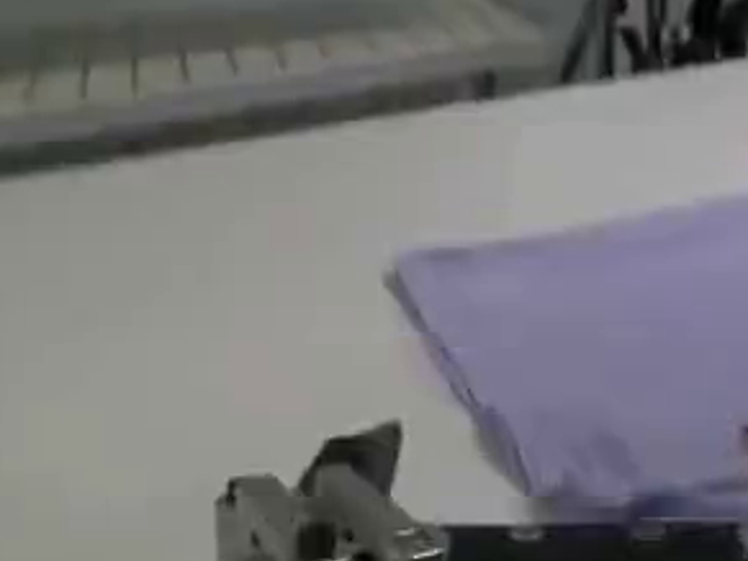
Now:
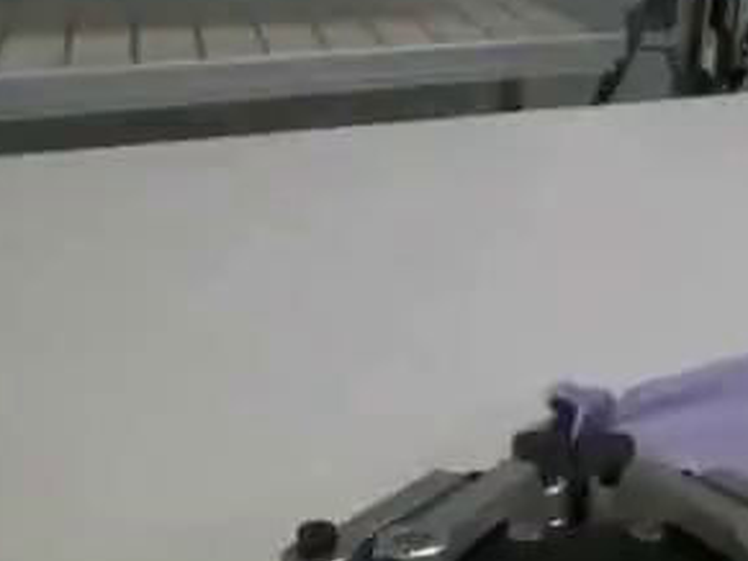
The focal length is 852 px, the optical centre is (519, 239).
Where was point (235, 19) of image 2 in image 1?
[258, 40]
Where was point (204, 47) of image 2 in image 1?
[236, 65]
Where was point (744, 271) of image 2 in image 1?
[561, 197]
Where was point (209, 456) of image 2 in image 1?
[270, 294]
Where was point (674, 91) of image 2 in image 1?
[602, 73]
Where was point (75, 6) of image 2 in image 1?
[133, 40]
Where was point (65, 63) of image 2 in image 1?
[136, 87]
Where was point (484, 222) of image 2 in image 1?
[416, 180]
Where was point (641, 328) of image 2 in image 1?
[492, 229]
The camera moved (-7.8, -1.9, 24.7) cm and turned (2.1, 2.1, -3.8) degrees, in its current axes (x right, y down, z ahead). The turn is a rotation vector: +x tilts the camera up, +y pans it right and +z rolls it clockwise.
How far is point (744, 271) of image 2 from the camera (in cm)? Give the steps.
In image 1: (561, 197)
Lens distortion: small
Without the rotation = (561, 197) rotated by (-2.1, -2.1, 3.8) degrees = (531, 230)
Disparity in x = 531 - 744 = -213 px
Pixels from centre = 531 - 519 = 12 px
Depth = (focal length * move right - pixels from centre * move ahead) / disparity = (852 * (-7.8) - 12 * 24.7) / (-213) = (-6645.6 - 296.4) / (-213) = -6942 / (-213) = 32.6 cm
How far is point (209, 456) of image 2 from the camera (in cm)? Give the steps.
In image 1: (270, 294)
Lens distortion: small
Without the rotation = (270, 294) rotated by (-2.1, -2.1, 3.8) degrees = (231, 308)
Disparity in y = 308 - 456 = -148 px
Pixels from centre = 308 - 239 = 69 px
Depth = (focal length * move down - pixels from centre * move ahead) / disparity = (852 * (-1.9) - 69 * 24.7) / (-148) = (-1618.8 - 1704.3) / (-148) = -3323.1 / (-148) = 22.5 cm
